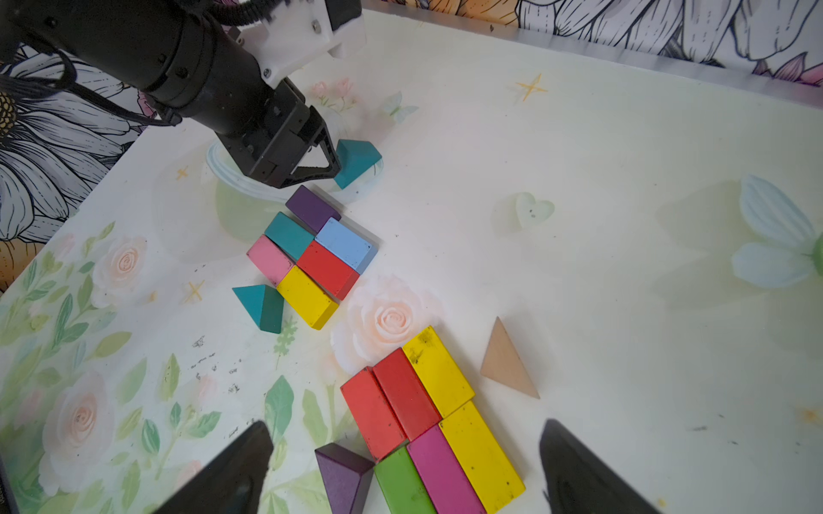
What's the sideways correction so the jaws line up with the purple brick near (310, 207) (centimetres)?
About 10.2 cm left, I think.
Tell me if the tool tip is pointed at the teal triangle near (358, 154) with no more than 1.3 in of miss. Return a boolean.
False
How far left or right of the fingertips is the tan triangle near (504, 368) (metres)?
Roughly 0.069 m right for the tan triangle near (504, 368).
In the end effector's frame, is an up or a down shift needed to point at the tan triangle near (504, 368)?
To aim directly at the tan triangle near (504, 368), the end effector must shift, in its own frame, down.
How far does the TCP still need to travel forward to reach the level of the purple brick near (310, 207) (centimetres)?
About 23.5 cm.
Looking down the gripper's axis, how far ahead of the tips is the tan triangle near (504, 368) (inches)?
Approx. 3.5 in.
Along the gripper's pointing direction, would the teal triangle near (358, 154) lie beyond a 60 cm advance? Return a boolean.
False
